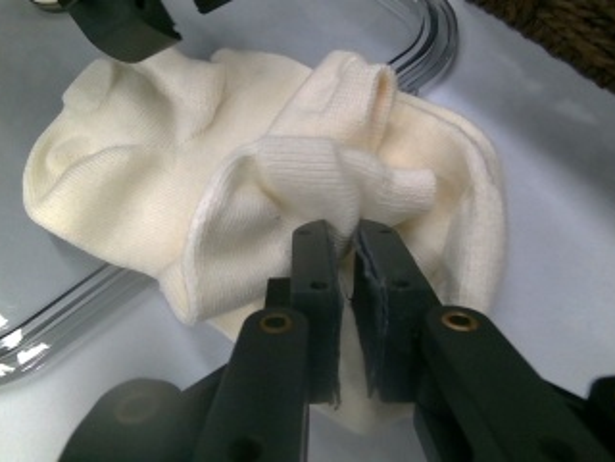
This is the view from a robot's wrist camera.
How much distance separates the camera from the spot at (127, 316) in mm? Answer: 119 mm
Where along the depth axis is the spot at (423, 335), counting from the camera in mm? Answer: 62 mm
What's the range from the camera to the spot at (373, 230) in mm? Answer: 85 mm
